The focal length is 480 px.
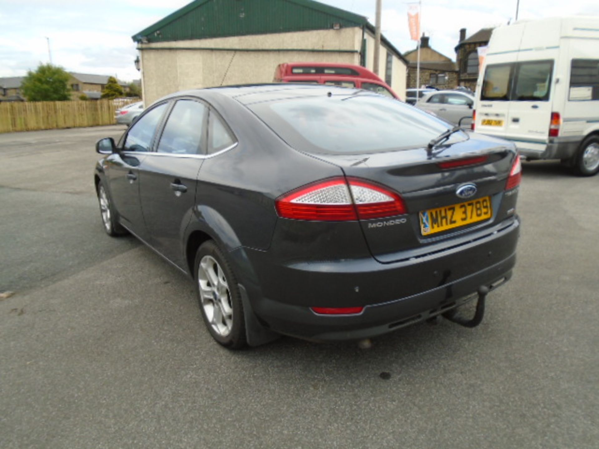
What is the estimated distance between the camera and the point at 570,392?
2.46 m

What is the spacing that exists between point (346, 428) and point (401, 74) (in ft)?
98.7

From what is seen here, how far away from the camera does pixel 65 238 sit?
5.46 m

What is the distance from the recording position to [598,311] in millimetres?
3346

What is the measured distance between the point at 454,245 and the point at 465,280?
0.72 feet

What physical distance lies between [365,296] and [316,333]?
327 mm

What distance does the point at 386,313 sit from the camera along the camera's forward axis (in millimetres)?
2357

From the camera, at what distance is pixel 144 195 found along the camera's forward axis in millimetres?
3885

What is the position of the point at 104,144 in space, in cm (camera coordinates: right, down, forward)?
(-193, -79, 472)

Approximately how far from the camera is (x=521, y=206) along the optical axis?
6570mm

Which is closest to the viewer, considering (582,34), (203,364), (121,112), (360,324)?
(360,324)

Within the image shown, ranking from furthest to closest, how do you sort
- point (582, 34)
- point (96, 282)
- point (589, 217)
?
point (582, 34)
point (589, 217)
point (96, 282)

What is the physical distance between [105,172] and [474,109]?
790cm

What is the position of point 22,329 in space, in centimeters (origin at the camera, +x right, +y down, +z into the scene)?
(-193, 73, 331)

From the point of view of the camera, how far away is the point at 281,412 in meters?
2.37

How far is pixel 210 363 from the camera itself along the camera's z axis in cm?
282

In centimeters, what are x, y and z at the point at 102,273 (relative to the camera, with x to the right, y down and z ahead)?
(-179, 45, 433)

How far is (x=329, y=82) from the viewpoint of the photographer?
11.7m

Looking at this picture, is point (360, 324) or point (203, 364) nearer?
point (360, 324)

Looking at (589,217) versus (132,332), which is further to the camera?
(589,217)

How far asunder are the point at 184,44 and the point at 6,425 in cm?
2103

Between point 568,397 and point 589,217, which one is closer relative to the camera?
point 568,397

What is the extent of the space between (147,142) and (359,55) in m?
16.6
